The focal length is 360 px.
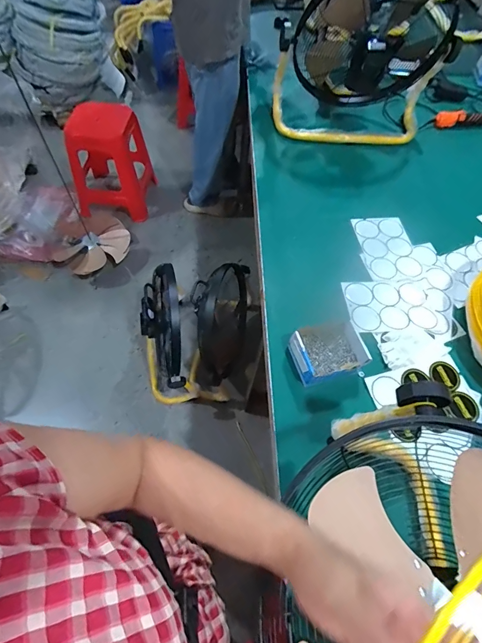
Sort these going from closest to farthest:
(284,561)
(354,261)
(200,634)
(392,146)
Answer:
(284,561) < (200,634) < (354,261) < (392,146)

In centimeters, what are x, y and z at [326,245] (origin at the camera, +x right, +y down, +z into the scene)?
(23.3, -20.9, 97.7)

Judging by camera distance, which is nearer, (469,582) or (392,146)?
(469,582)

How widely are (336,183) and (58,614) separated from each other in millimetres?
1116

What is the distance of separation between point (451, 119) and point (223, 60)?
0.799 metres

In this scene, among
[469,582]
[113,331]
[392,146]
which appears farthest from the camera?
[113,331]

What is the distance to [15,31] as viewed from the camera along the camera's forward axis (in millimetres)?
1809

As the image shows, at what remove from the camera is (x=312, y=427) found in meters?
0.718

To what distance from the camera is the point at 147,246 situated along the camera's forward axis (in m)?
1.931

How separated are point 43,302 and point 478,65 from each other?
2083mm

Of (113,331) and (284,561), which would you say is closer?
(284,561)

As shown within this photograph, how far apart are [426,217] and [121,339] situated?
1296mm

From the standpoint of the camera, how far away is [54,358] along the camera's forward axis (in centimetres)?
159.5

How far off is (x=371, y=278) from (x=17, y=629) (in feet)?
2.934

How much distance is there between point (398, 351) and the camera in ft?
2.666

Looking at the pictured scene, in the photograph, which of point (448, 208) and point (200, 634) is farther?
point (448, 208)

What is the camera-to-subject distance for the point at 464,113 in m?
1.228

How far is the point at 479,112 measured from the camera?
1246mm

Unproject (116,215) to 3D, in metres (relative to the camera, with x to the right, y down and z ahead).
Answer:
(-0.701, -0.598, 1.969)

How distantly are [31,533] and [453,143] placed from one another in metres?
1.474

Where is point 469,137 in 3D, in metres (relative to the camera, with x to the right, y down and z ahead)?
(0.771, -0.621, 1.215)

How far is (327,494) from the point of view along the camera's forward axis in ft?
1.502

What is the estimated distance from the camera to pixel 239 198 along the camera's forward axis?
1.946 metres
